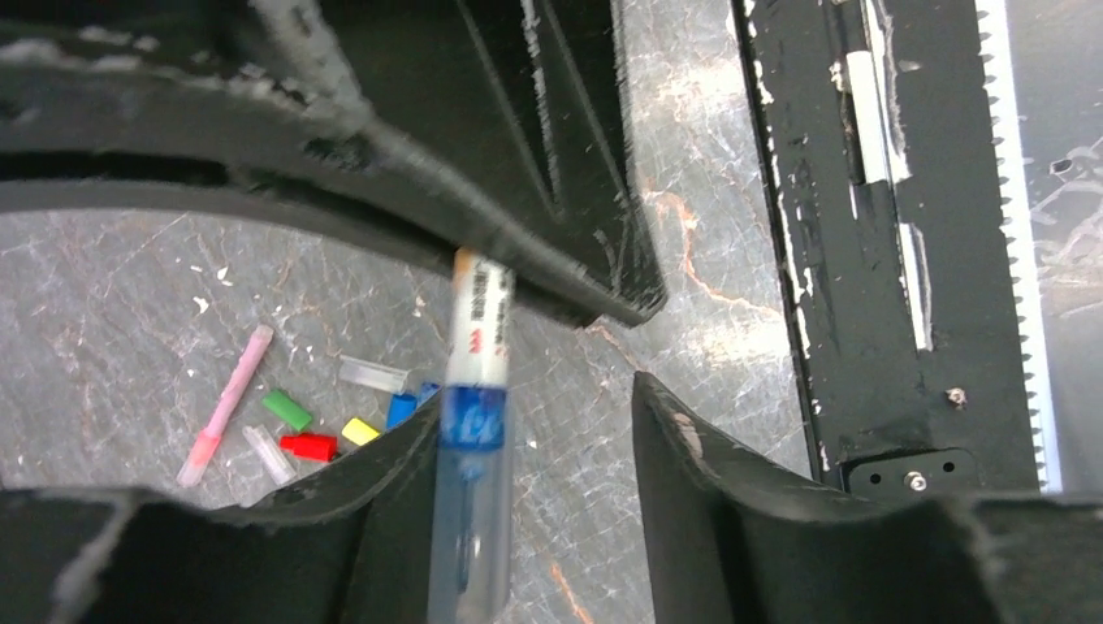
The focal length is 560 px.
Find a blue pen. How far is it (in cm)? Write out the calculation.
Location: (472, 529)
Opposite edges: (439, 436), (511, 439)
Apparent size = √((511 - 439)² + (439 - 436)²) = 72 px
Real size ≈ 1.3 cm
Distance = focal length · real size / apparent size = 560 · 1.3 / 72 = 10.1 cm
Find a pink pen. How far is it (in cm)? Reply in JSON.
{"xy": [208, 438], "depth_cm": 35.3}
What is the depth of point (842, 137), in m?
0.305
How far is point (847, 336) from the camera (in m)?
0.317
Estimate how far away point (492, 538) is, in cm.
10.1
